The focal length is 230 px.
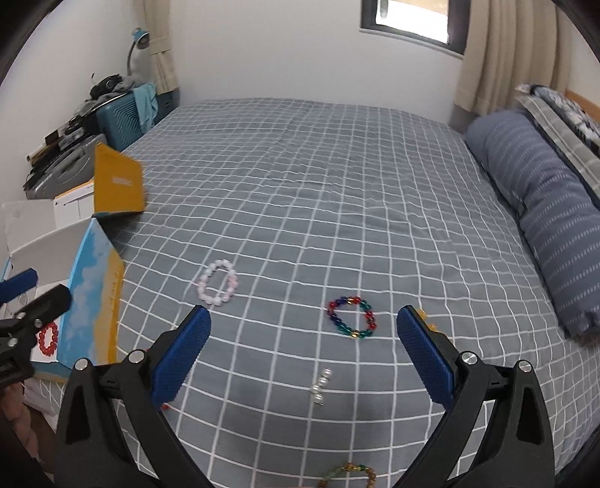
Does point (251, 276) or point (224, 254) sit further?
point (224, 254)

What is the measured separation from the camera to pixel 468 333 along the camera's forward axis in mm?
264

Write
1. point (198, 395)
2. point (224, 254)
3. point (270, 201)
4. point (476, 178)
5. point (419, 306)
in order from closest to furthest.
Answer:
1. point (198, 395)
2. point (419, 306)
3. point (224, 254)
4. point (270, 201)
5. point (476, 178)

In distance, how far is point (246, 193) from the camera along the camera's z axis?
1.633 ft

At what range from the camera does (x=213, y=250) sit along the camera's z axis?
1.213 ft

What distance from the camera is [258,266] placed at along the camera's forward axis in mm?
352

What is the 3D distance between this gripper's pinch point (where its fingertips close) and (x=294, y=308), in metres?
0.181

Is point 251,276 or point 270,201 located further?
point 270,201

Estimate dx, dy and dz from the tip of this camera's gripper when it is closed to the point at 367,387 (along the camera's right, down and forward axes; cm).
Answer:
(7.2, 13.1, 9.8)

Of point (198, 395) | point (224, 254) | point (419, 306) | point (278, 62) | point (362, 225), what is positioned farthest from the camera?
point (278, 62)

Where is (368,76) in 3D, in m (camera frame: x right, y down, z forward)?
(0.280, -0.751, 0.801)

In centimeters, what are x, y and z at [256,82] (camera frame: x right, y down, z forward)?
(-24.0, -79.2, 90.5)

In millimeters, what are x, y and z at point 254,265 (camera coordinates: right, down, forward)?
(-79, 33, 354)

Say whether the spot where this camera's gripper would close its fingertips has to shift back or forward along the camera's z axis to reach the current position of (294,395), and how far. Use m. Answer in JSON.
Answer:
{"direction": "forward", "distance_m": 0.092}

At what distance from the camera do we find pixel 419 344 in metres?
0.083

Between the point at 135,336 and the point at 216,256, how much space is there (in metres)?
0.186

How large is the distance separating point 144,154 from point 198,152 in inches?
10.90

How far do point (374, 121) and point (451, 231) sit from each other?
1.946 ft

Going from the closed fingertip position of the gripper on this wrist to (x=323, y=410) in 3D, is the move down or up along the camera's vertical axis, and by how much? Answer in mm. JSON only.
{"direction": "down", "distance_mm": 148}

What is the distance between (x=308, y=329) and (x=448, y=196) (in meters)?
0.524

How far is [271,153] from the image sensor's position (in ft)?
2.128

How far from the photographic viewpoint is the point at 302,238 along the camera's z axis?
1.323ft

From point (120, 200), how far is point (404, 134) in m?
0.916

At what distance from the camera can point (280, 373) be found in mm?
238

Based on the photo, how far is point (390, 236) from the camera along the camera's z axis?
41.9 centimetres

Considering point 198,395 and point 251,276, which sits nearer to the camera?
point 198,395

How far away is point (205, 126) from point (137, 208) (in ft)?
1.910
